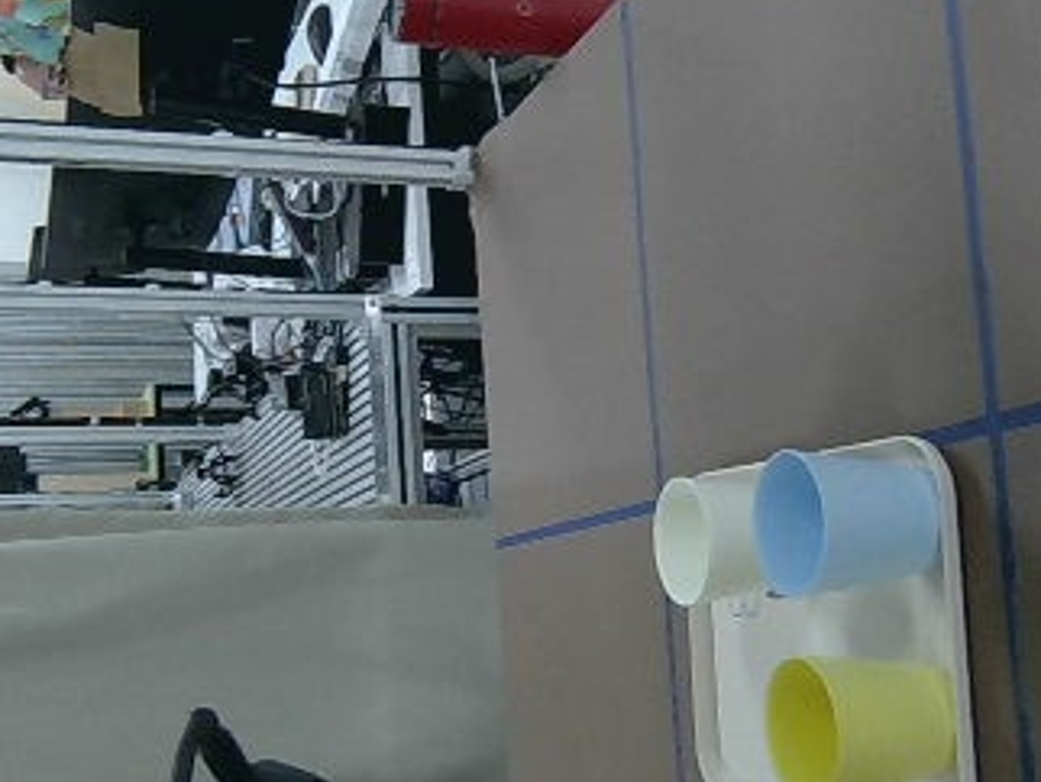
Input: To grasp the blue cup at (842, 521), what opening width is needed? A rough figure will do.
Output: Roughly 65 mm
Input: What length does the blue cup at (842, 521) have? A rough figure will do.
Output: Roughly 95 mm
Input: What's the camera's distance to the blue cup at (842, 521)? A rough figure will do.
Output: Roughly 734 mm
